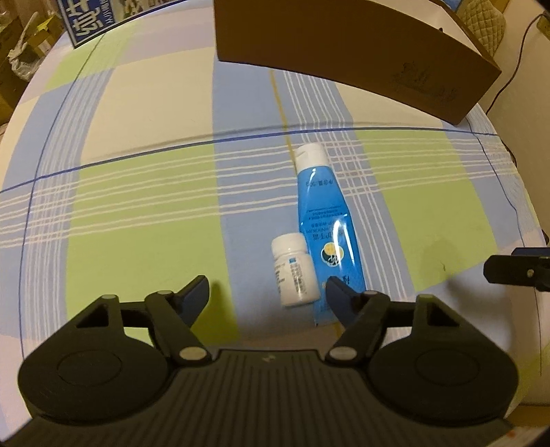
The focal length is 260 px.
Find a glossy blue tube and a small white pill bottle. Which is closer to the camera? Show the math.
Glossy blue tube: pixel (326, 227), depth ≈ 19.2 cm
Small white pill bottle: pixel (294, 273), depth ≈ 16.2 cm
Compare the depths: 16.2 < 19.2
Answer: small white pill bottle
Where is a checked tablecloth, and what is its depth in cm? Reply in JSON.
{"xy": [144, 220], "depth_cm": 19.6}
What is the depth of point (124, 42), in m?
0.297
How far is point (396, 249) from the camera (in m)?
0.203
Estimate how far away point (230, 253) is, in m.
0.193
